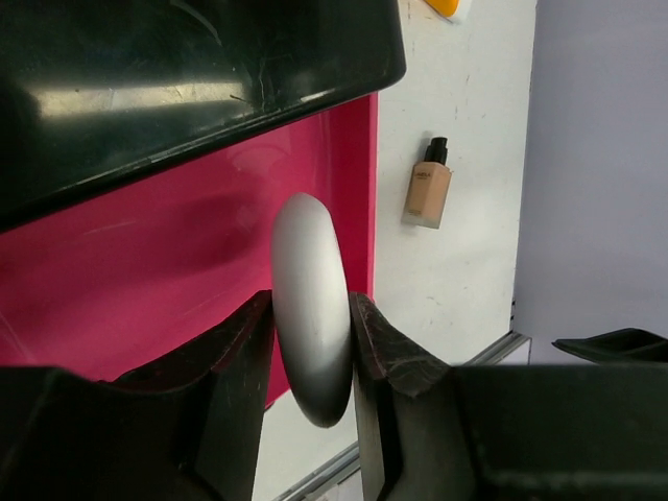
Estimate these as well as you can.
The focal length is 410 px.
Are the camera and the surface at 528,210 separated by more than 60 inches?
No
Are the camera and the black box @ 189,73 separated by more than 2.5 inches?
Yes
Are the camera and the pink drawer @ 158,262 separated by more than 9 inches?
No
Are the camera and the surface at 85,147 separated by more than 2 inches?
Yes
